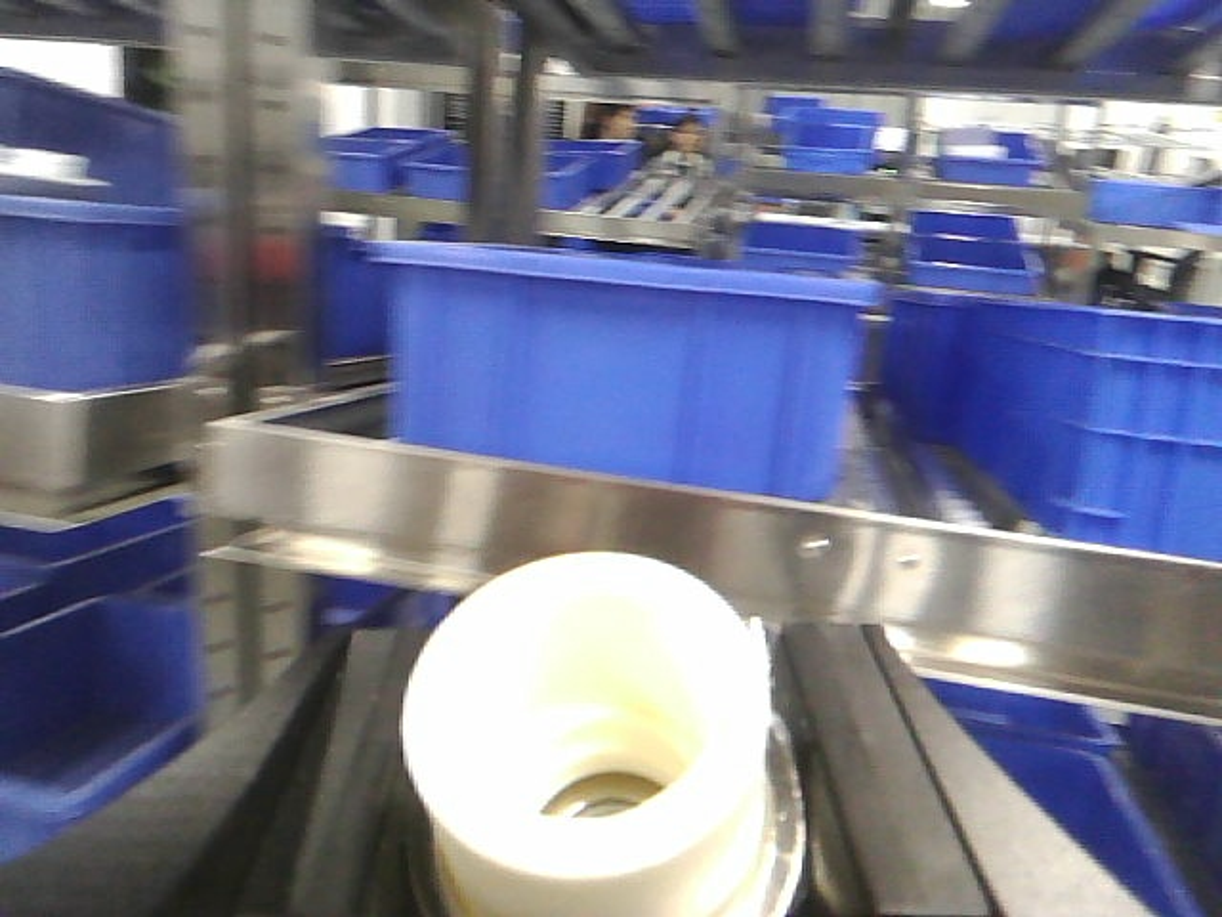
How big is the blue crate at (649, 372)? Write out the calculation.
Actual size ≈ 32.0 cm
Endpoints: (394, 348), (844, 391)
Size in the image = √((844 − 394)² + (391 − 348)²) = 452 px
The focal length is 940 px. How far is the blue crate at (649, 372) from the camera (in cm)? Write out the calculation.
Depth = focal length × actual size / size in the image = 940 × 32.0 / 452 = 66.5 cm
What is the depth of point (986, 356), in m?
0.905
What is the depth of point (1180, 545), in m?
0.625
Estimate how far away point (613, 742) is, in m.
0.110
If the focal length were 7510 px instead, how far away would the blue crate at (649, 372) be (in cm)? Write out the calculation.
Depth = focal length × actual size / size in the image = 7510 × 32.0 / 452 = 531.7 cm
